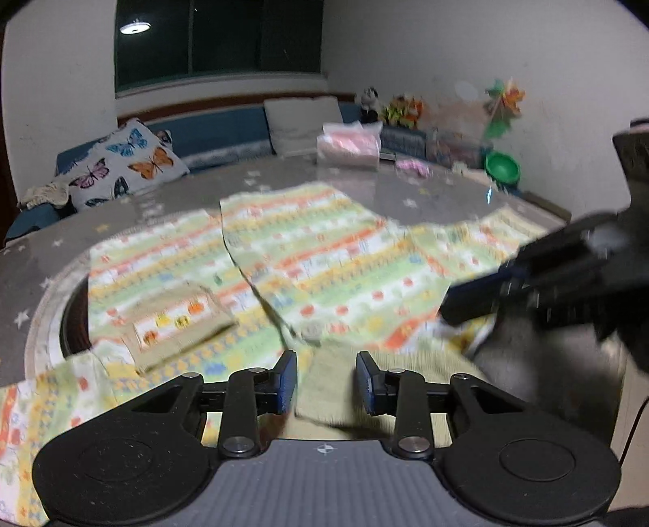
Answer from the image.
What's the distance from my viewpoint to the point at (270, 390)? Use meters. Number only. 0.101
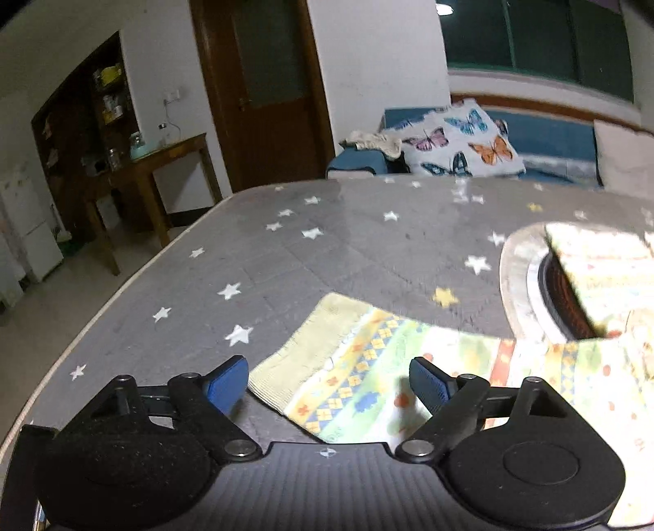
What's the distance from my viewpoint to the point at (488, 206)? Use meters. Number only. 0.343
